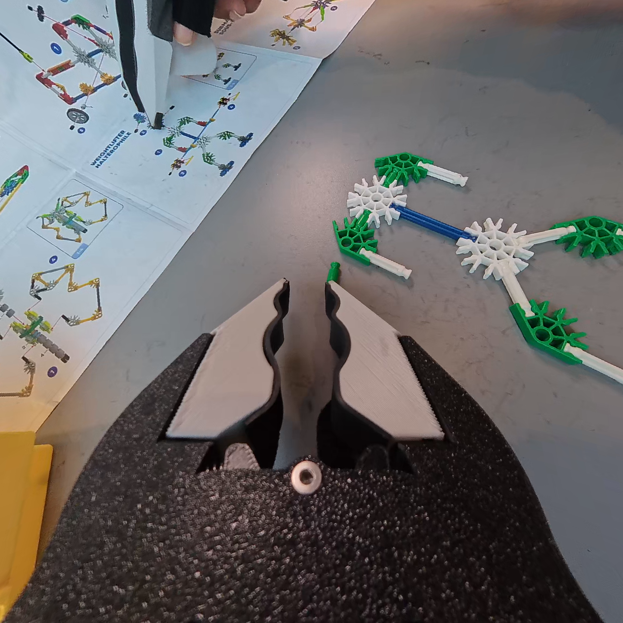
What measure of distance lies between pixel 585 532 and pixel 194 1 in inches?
14.56

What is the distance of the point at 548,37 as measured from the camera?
200mm

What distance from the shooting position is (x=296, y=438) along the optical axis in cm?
13.9

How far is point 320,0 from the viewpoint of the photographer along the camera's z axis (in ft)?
0.846

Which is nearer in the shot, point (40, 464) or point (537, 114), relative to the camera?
point (40, 464)

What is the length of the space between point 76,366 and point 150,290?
66mm

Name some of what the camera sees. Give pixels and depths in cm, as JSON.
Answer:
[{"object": "small green rod", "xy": [334, 271], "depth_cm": 16.1}]

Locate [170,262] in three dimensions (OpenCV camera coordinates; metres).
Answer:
(-0.101, -0.035, 0.186)

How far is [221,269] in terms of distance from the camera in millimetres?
179

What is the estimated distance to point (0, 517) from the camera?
113 millimetres

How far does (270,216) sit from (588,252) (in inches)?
7.43

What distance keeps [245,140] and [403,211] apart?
0.145 metres

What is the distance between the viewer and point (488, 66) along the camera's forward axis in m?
0.200

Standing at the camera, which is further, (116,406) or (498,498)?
(116,406)

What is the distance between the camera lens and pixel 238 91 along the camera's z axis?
0.768 ft

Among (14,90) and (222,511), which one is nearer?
(222,511)

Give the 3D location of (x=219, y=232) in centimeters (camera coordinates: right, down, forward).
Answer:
(-6.7, -5.7, 18.9)

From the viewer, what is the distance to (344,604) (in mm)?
38
